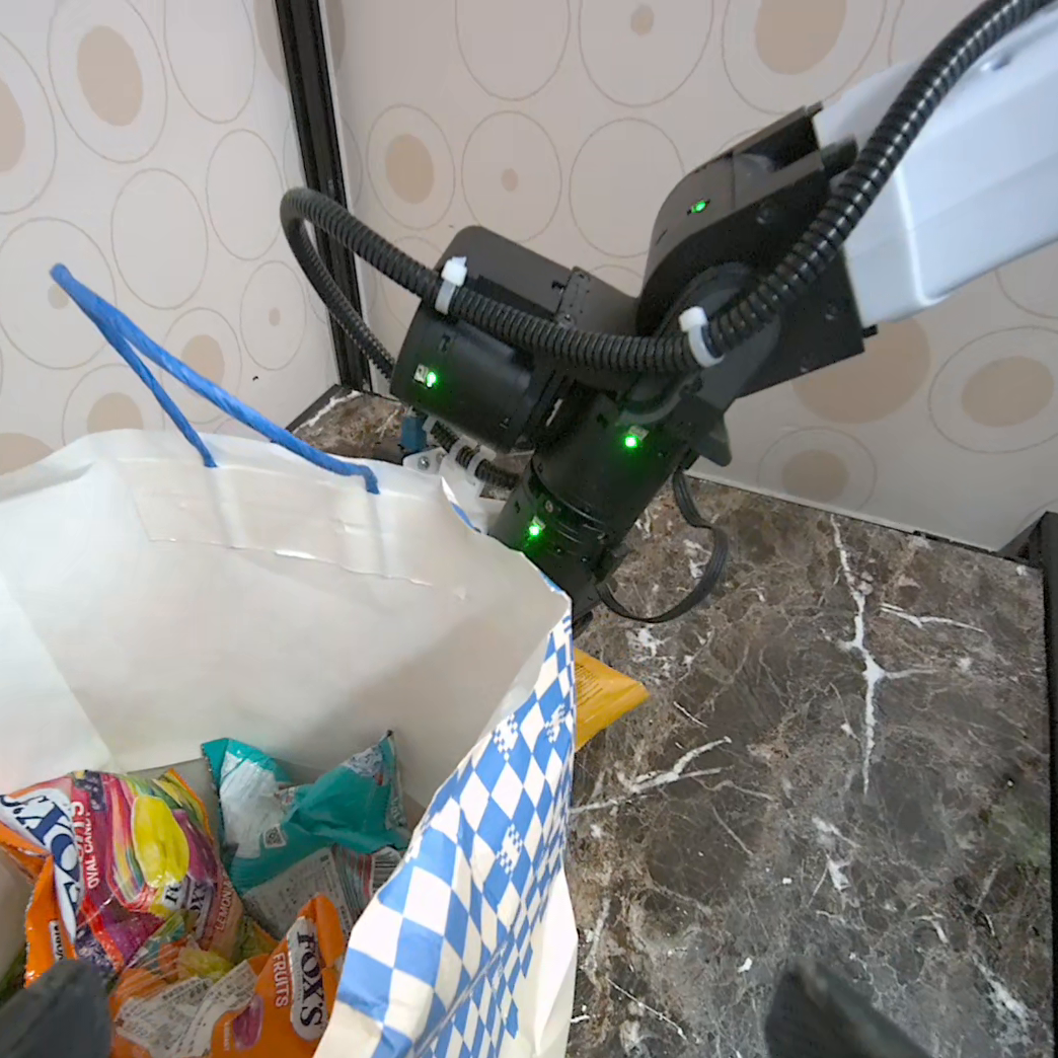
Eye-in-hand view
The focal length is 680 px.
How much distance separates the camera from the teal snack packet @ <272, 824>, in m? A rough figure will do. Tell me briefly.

Somewhere near 0.36 m.

